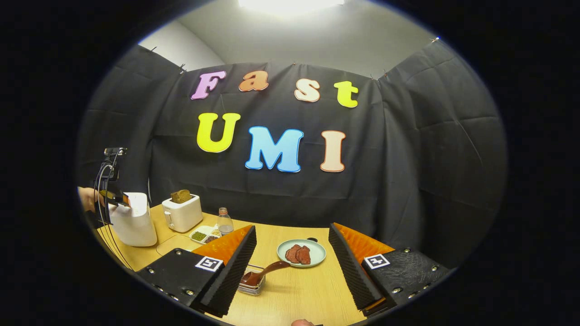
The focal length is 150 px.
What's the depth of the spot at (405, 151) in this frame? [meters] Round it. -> about 0.71m
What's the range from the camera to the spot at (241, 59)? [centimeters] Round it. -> about 89cm
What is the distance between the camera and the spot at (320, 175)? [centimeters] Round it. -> about 89cm
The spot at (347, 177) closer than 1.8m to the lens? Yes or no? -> yes
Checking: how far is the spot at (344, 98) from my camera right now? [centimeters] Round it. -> about 93cm
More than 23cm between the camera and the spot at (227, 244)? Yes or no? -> no
